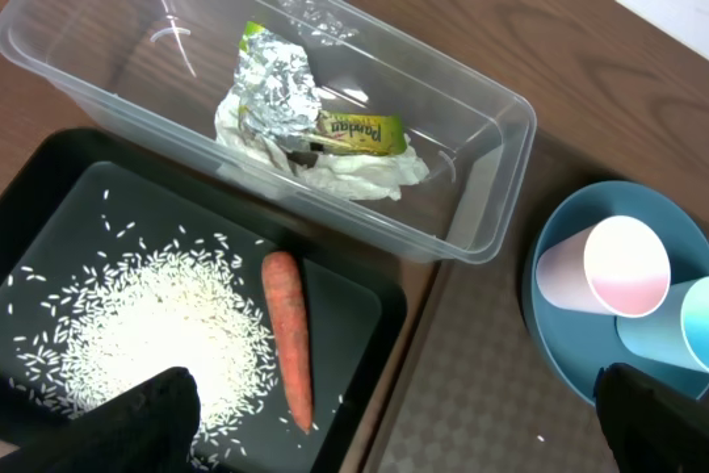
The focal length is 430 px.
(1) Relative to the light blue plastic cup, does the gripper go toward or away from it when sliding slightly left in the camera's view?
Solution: away from
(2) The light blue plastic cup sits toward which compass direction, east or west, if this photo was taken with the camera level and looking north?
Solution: east
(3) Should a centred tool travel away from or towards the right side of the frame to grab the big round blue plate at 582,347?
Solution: towards
